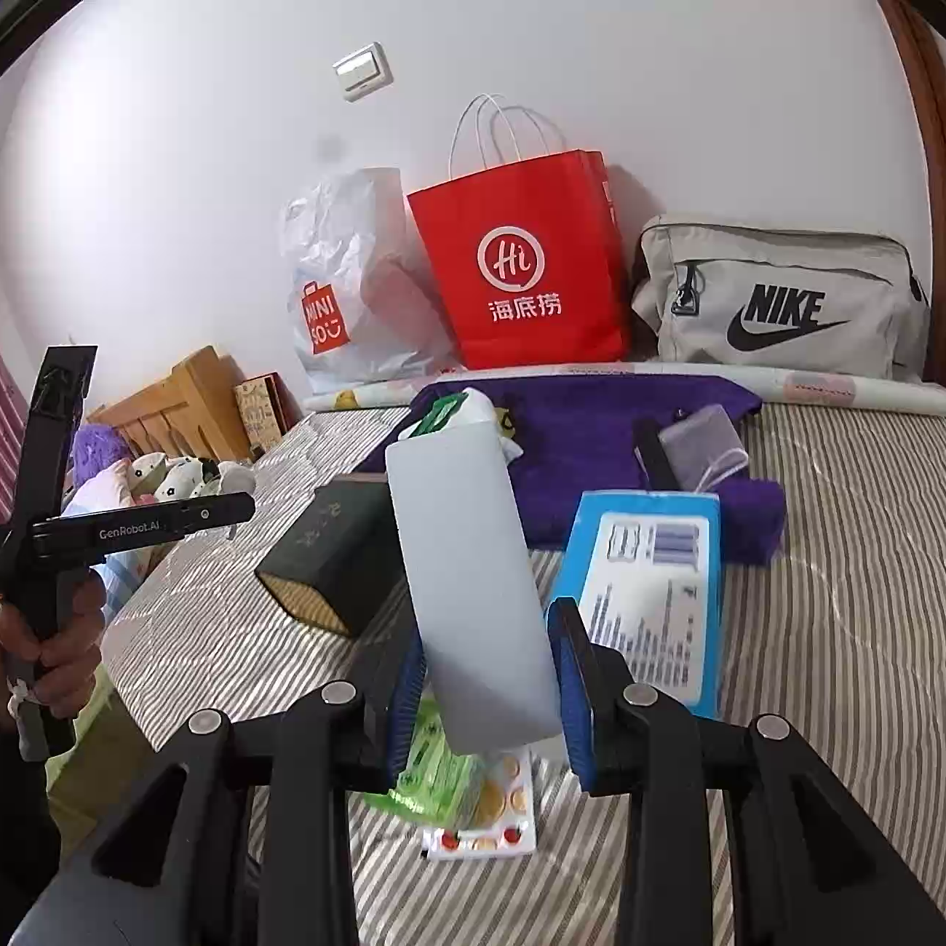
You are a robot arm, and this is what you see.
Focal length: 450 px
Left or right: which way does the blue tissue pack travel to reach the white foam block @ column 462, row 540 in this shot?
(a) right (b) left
b

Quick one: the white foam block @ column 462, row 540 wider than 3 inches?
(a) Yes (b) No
b

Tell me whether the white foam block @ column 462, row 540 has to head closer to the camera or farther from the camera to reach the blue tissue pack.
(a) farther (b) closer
a

